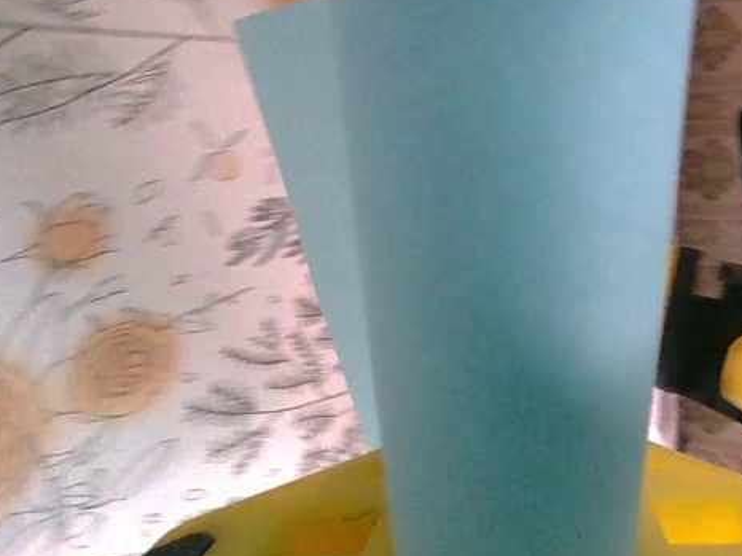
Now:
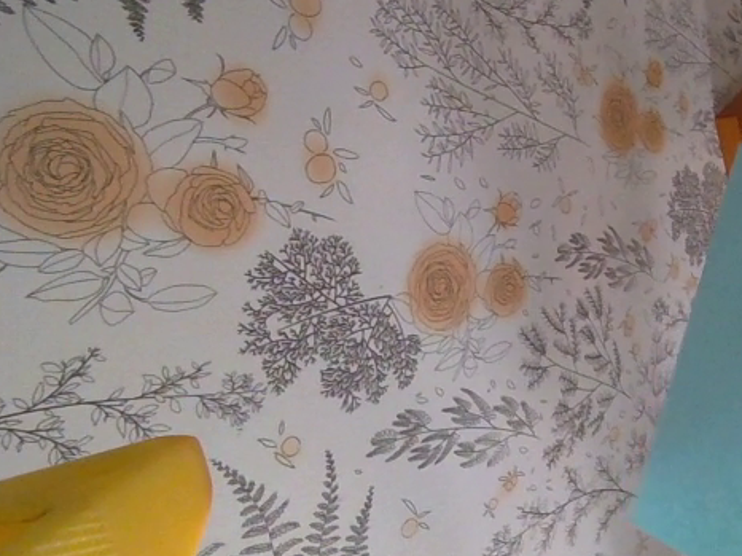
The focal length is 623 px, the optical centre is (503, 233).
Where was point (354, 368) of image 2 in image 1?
out of view
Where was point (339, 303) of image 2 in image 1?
out of view
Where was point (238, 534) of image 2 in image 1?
out of view
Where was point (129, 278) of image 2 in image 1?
out of view
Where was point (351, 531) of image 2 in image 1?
out of view
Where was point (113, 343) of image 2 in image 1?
out of view
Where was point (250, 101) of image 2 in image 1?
out of view
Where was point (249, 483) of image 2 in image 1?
out of view
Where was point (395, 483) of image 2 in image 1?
out of view
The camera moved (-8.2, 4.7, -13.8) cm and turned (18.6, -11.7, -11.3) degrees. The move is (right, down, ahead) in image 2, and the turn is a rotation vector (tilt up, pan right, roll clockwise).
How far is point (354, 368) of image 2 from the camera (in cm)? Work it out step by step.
Same point in image 1: out of view, so can't triangulate
Depth by eye ≈ 24.4 cm
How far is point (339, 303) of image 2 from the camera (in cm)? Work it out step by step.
Same point in image 1: out of view, so can't triangulate
Depth by eye ≈ 23.9 cm
